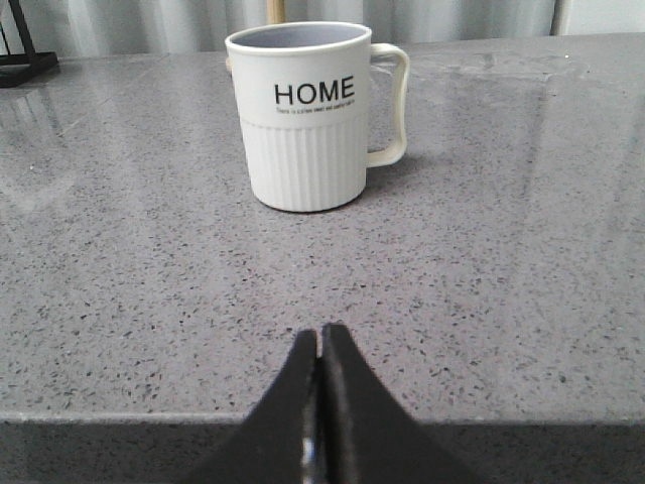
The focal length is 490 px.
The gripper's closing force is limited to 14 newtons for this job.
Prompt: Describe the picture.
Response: A white mug stands on a speckled grey countertop, with dark gripper parts at the bottom edge of the view.

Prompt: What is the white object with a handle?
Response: It is a mug with the word HOME printed on it.

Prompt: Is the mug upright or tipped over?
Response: Upright

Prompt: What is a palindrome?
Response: A palindrome is a word or phrase that reads the same forwards and backwards.

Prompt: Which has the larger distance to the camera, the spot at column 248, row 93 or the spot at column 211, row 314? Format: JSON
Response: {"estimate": "spot at column 248, row 93"}

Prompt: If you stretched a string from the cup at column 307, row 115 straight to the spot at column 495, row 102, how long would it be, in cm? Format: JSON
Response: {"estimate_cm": 27.3}

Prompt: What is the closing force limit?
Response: 14 newtons

